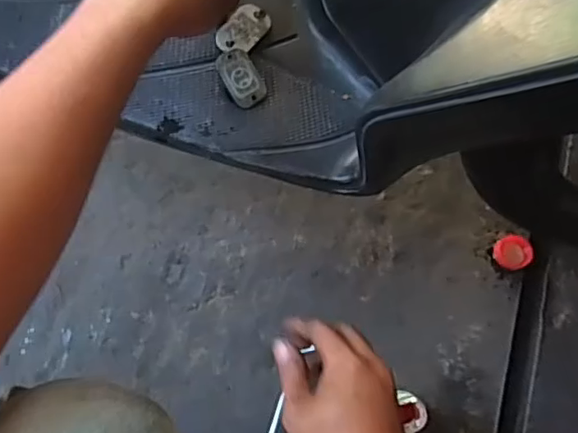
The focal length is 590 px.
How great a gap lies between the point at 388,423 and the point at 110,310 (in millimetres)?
364

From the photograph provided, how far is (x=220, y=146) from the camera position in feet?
1.521

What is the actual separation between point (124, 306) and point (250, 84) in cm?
32.8

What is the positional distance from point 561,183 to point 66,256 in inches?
21.46

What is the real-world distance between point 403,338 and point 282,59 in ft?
1.177

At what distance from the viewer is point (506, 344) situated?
699mm

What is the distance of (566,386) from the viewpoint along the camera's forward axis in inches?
27.29

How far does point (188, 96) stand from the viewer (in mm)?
468

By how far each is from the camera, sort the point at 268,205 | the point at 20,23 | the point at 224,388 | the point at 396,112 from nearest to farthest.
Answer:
the point at 396,112
the point at 20,23
the point at 224,388
the point at 268,205

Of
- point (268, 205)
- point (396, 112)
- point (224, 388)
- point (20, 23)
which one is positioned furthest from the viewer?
point (268, 205)

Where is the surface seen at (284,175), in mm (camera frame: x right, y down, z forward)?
(-4, -33, 469)

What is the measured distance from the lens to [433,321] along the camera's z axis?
70.0 centimetres

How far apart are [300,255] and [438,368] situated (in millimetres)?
193

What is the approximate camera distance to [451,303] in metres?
0.707

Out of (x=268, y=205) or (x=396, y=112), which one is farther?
(x=268, y=205)

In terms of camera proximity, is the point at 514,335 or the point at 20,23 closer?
the point at 20,23

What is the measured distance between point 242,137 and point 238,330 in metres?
0.278

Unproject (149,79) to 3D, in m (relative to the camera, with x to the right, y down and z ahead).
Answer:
(-0.114, -0.111, 0.463)

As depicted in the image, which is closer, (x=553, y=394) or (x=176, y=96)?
(x=176, y=96)

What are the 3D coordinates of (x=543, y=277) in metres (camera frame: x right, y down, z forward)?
(0.289, 0.068, 0.721)

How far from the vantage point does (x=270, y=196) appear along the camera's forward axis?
72.5cm

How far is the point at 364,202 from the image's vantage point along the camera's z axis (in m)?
0.727

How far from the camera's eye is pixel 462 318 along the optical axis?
2.307ft
